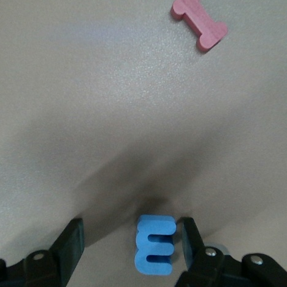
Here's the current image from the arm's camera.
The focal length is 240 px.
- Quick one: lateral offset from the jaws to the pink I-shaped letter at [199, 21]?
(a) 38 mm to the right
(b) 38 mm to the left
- (a)
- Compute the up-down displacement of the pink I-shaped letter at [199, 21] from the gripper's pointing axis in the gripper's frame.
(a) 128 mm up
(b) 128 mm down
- (a)
